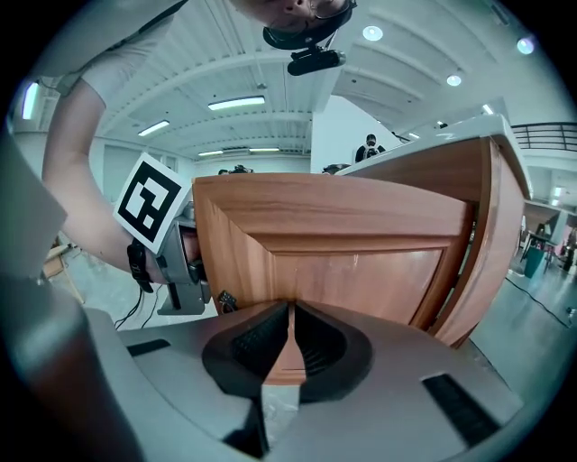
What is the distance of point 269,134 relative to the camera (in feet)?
13.94

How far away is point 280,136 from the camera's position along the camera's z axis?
4.44m

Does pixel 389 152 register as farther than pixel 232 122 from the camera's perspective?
No

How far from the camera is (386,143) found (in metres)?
3.44

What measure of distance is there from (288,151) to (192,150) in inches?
170.28

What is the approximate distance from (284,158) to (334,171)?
3763 mm

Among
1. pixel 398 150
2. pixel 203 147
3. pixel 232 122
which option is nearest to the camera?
pixel 398 150

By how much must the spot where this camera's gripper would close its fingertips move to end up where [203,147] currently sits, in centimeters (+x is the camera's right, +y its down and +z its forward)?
(-379.7, -364.4, 454.5)

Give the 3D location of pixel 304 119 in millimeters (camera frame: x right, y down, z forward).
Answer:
(326, -2973, 2998)

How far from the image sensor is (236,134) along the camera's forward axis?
406.9 centimetres

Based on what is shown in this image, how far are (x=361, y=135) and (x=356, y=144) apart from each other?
369 millimetres

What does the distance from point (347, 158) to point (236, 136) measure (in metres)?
3.98

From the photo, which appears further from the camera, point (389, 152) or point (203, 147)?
point (203, 147)

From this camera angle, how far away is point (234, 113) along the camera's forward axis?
2813 mm

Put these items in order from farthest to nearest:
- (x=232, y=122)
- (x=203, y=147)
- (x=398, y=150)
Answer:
(x=203, y=147) → (x=232, y=122) → (x=398, y=150)

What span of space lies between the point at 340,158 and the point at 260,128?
2.78 metres

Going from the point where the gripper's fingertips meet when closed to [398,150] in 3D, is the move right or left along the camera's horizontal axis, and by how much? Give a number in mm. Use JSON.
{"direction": "right", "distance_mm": 205}

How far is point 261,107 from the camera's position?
2.70 metres

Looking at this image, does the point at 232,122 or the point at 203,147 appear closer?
the point at 232,122

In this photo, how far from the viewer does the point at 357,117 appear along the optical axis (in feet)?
10.74

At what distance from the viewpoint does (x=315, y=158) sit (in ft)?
9.83

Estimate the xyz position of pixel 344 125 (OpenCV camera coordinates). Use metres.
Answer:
(1.593, -3.181, 3.328)

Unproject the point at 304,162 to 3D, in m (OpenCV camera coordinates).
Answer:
(0.538, -3.006, 5.567)

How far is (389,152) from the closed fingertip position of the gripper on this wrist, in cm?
32.0

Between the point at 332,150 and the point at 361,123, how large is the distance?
4.926ft

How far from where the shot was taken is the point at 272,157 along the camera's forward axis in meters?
5.48
